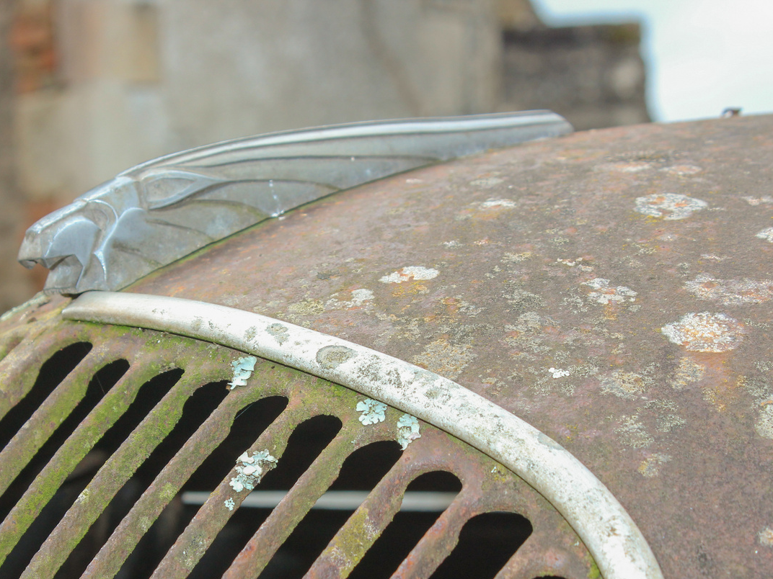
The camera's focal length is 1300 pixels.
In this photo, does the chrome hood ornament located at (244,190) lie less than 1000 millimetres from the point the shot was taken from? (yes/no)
Yes
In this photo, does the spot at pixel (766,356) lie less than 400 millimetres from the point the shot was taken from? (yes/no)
No
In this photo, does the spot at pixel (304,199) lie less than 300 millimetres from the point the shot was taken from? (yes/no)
No
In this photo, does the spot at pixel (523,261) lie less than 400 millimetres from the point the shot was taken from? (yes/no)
No
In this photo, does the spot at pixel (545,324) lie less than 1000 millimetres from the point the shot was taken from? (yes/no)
Yes
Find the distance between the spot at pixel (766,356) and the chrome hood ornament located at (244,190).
Approx. 10.3 inches
